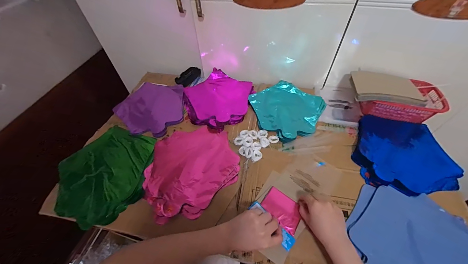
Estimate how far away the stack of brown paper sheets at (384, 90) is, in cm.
60.5
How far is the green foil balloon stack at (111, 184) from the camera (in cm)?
53.2
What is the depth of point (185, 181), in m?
0.524
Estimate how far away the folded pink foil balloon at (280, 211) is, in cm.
46.3
